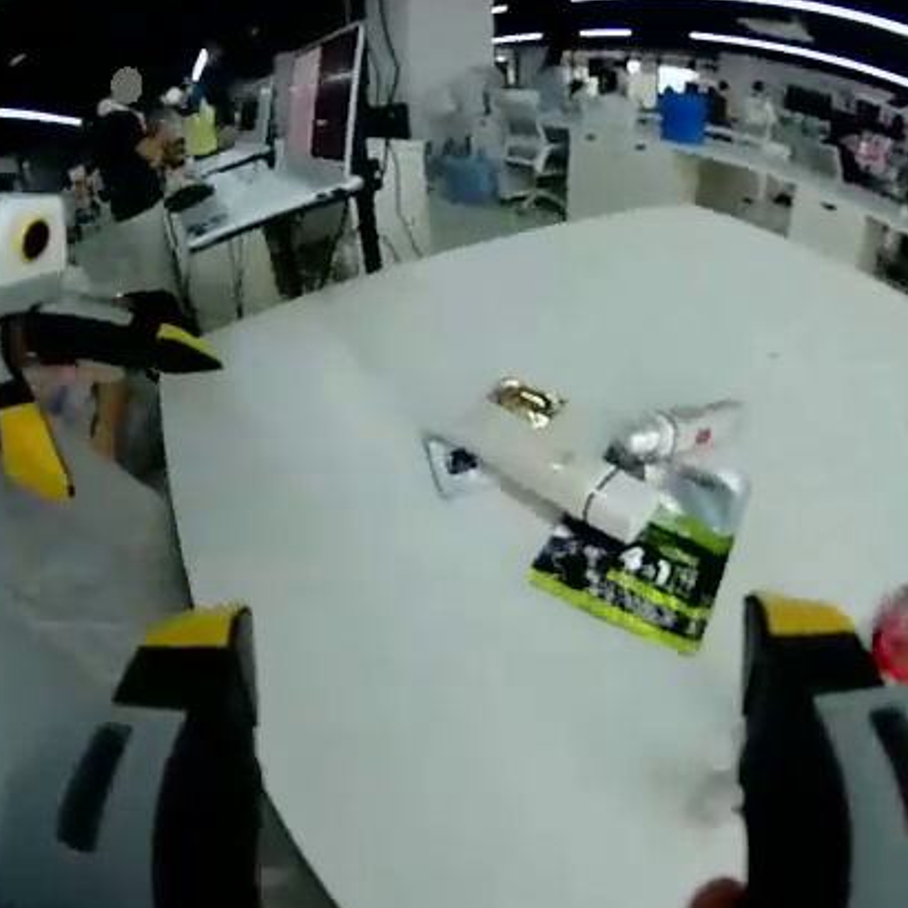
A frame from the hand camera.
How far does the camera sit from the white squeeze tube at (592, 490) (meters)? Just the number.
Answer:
0.289
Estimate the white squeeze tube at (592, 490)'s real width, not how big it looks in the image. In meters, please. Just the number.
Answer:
0.036
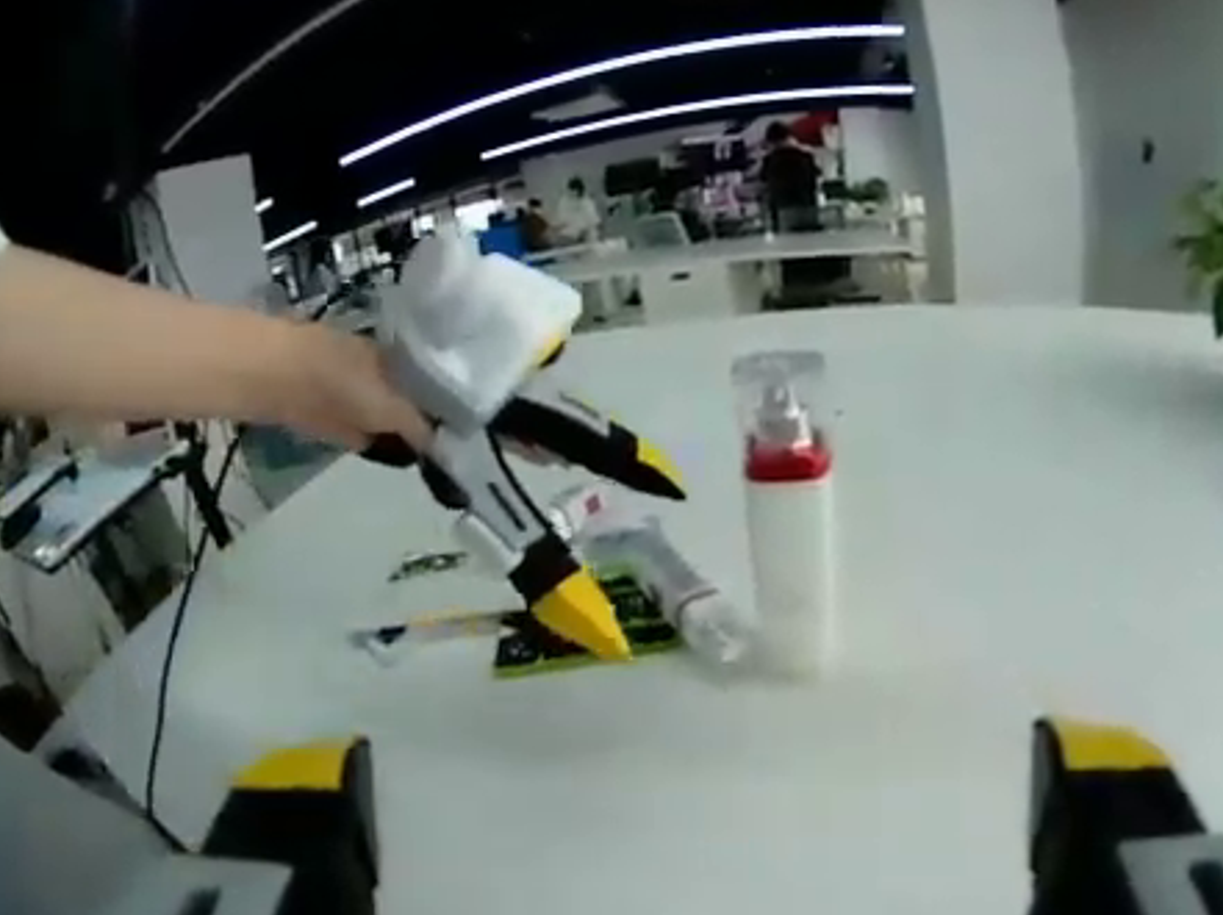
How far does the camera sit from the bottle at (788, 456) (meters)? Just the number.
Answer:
0.244
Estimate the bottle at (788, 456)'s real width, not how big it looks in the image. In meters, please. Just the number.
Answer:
0.038
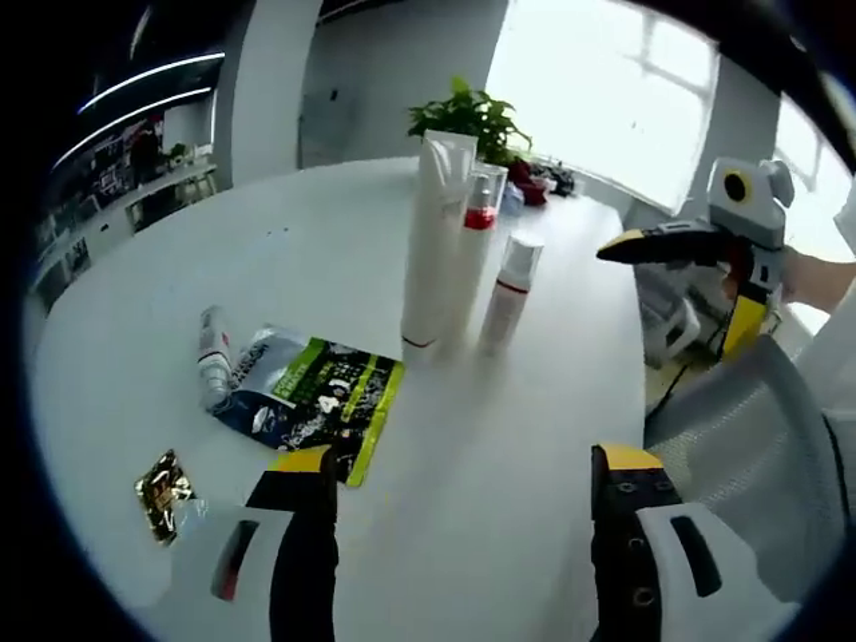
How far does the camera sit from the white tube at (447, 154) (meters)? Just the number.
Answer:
0.136
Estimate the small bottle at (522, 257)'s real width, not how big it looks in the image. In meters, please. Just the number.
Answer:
0.027
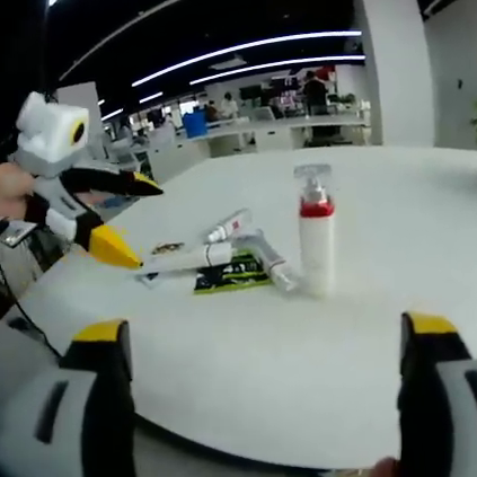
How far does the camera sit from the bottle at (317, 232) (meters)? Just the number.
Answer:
0.250
